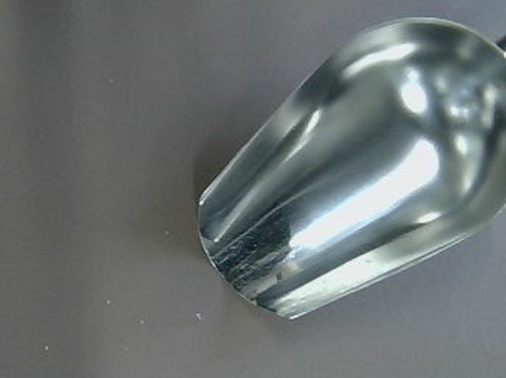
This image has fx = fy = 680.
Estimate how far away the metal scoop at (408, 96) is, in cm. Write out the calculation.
Actual size ≈ 9.6 cm
Endpoints: (358, 36), (502, 209)
Size in the image = √((502 - 358)² + (209 - 36)²) = 225 px
Distance = focal length · actual size / size in the image = 680 · 9.6 / 225 = 29.0 cm
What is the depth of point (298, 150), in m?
0.298
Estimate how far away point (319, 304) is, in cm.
30.9
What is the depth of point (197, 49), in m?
0.322
